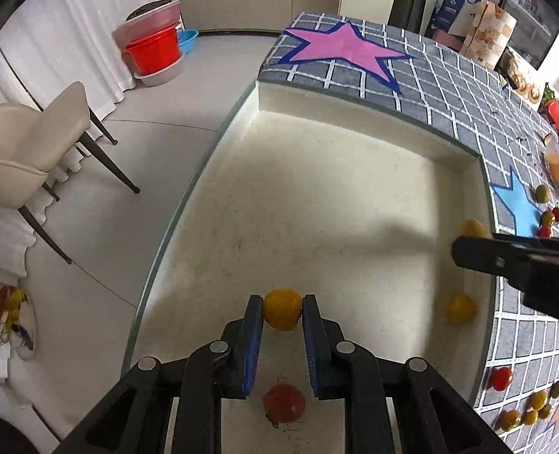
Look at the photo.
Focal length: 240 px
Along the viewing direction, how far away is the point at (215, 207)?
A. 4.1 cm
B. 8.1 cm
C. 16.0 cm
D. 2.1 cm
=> C
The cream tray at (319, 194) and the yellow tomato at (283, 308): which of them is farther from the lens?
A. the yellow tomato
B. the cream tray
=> B
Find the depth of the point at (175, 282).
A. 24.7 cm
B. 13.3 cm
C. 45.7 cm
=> B
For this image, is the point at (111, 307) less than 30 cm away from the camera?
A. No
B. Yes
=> A
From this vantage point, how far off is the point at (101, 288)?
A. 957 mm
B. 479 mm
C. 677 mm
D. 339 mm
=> C
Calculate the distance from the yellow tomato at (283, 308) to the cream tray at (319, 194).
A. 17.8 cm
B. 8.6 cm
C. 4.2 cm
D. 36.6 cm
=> B
